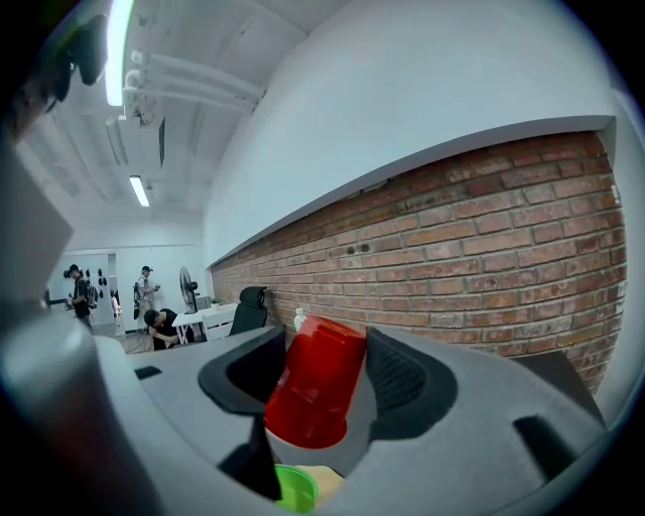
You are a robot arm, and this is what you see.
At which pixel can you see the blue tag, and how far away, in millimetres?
not in this picture
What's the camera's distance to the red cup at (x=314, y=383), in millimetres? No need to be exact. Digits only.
85
